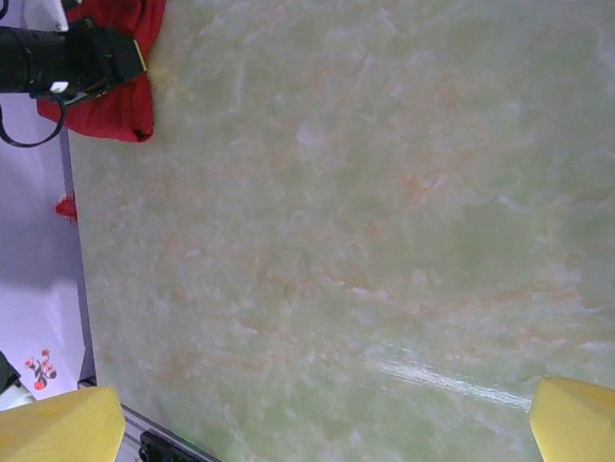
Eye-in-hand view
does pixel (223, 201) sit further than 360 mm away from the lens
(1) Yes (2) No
1
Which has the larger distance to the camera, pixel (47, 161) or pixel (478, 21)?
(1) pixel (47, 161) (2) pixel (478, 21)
1
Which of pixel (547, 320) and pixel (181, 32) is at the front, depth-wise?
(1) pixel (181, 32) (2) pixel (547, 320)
2
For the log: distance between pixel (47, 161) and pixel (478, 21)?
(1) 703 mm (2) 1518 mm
1
